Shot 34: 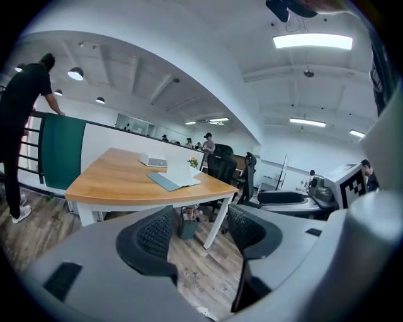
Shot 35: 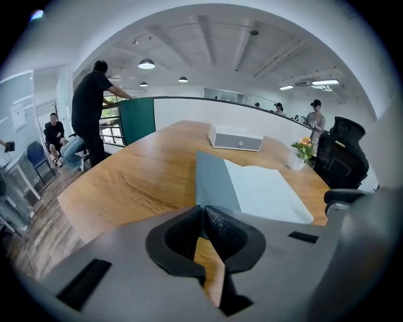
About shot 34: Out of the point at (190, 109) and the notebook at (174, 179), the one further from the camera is the point at (190, 109).
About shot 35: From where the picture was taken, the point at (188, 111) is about 3.0 feet away.
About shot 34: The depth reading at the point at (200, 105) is 15.0 feet.
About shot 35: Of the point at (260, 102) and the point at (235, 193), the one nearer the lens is the point at (235, 193).
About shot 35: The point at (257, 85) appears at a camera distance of 12.9 feet.
